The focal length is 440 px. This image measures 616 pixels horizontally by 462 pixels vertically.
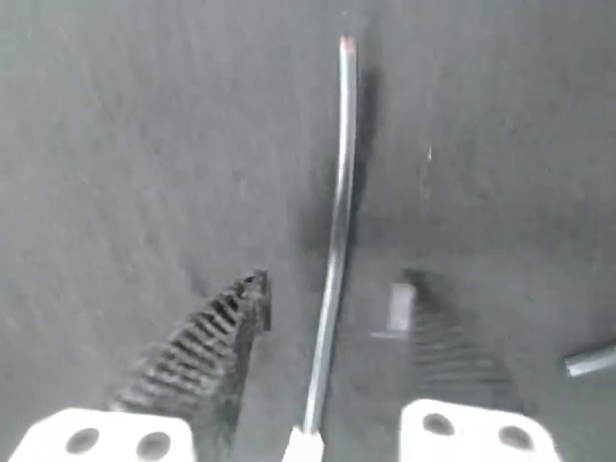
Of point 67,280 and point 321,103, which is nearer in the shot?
point 321,103

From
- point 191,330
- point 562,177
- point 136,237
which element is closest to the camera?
point 191,330

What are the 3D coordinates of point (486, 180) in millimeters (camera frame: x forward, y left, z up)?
(125, -52, 13)

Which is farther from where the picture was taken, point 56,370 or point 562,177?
point 56,370

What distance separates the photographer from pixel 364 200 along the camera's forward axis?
5.13 inches

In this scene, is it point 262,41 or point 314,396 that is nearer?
point 262,41

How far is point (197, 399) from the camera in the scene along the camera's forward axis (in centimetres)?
8.2

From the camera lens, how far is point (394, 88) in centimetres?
12.2

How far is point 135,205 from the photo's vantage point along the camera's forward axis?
140 millimetres

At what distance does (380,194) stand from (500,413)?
6.8 cm

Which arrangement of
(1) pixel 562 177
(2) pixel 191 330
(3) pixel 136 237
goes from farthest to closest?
(3) pixel 136 237 → (1) pixel 562 177 → (2) pixel 191 330

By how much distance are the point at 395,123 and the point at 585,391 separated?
0.103 m

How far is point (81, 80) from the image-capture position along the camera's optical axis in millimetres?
132

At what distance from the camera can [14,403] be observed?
16.6 centimetres

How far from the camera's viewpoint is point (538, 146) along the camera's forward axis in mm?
121

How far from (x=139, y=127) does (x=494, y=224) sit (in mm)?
110

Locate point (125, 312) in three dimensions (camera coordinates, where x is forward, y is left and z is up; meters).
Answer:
(0.150, 0.061, -0.030)

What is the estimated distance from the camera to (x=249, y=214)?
0.445 ft

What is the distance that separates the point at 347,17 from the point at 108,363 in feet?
0.454

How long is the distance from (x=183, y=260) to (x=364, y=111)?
2.90 inches

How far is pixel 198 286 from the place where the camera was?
0.473ft

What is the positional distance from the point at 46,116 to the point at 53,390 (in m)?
0.099

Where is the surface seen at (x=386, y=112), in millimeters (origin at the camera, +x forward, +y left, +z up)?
(123, -24, 32)
